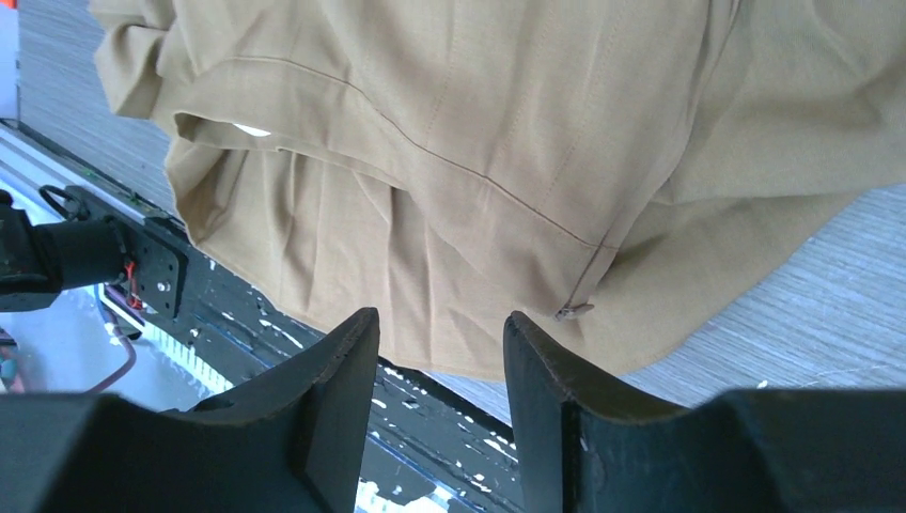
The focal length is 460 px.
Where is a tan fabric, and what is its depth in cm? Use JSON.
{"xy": [542, 157], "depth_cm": 20.3}
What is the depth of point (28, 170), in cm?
54.1
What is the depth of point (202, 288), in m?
0.416
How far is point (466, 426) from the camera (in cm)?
30.7
